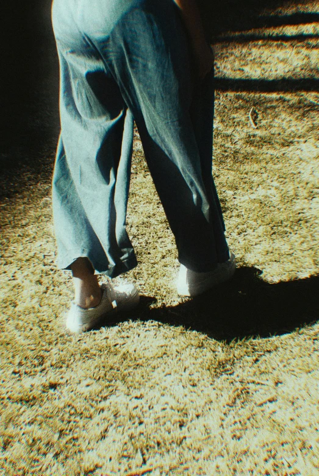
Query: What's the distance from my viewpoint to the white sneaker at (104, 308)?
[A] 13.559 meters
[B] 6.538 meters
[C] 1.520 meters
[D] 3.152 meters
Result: [C] 1.520 meters
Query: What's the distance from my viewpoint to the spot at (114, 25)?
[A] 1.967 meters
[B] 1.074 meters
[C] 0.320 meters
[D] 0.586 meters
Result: [B] 1.074 meters
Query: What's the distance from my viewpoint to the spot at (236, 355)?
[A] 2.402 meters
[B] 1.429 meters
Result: [B] 1.429 meters
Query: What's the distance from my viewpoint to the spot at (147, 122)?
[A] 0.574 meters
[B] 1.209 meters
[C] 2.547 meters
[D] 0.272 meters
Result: [B] 1.209 meters
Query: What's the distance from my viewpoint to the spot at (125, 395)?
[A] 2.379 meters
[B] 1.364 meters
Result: [B] 1.364 meters
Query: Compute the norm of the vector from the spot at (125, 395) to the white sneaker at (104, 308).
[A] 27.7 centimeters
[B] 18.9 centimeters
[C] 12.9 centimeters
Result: [A] 27.7 centimeters
